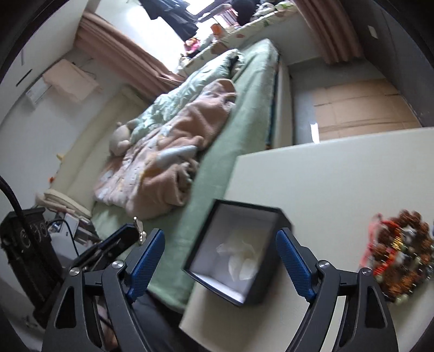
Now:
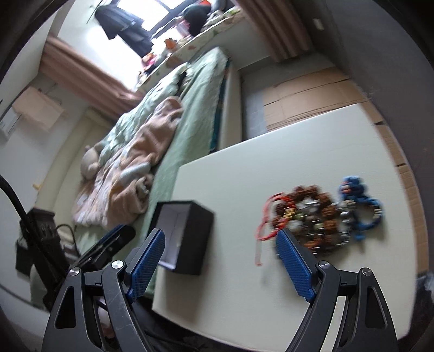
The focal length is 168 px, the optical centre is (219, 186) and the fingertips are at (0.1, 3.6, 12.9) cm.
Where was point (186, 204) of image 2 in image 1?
[262, 210]
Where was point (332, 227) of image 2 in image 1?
[427, 262]
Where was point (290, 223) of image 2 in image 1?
[395, 255]
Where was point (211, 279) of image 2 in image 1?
[276, 310]
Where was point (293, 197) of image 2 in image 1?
[398, 223]
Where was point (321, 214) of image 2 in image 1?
[419, 247]
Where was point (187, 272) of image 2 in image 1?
[249, 298]
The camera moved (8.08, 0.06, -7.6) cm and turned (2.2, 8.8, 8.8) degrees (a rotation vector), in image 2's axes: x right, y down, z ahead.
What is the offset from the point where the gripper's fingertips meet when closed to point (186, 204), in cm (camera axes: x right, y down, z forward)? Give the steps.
In image 1: (262, 210)
Lens distortion: small
Without the rotation = (262, 210) rotated by (-2.2, -8.8, -8.8) degrees = (239, 211)
Disparity in x = 239 − 186 = 53 px
Pixels from centre = 239 − 219 = 20 px
Depth = (focal length × move right − pixels from centre × move ahead) ÷ disparity = (168 × 8.08 − 20 × (-7.6)) ÷ 53 = (1357.44 − (-152)) ÷ 53 = 1509.44 ÷ 53 = 28.5 cm
Right of the camera ≈ -5.8 cm
Down from the camera ≈ 3.2 cm
From the fingertips = (right, down, depth) − fingertips = (-5.8, 3.2, 28.5) − (0.1, 3.6, 12.9) = (-5.9, -0.4, 15.6) cm
Is that point where the fingertips would close? no
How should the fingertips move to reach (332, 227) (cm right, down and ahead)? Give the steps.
In image 1: (427, 262)
Lens distortion: too large to triangulate
Estimated depth ≈ 14.7 cm
Right of the camera ≈ 12.3 cm
Down from the camera ≈ 4.5 cm
From the fingertips = (right, down, depth) − fingertips = (12.3, 4.5, 14.7) − (0.1, 3.6, 12.9) = (12.2, 0.9, 1.8) cm
Is that point where the fingertips would close? no
